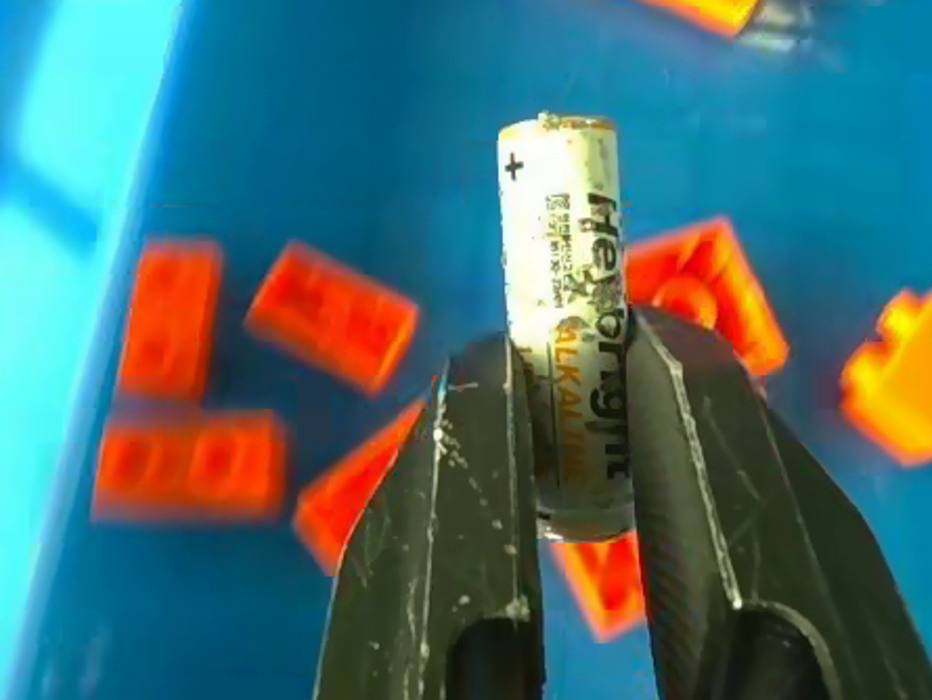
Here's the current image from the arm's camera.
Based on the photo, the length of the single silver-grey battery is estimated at 4.9 centimeters.
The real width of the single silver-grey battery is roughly 1.4 centimeters.
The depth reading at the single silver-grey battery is 9.3 centimeters.
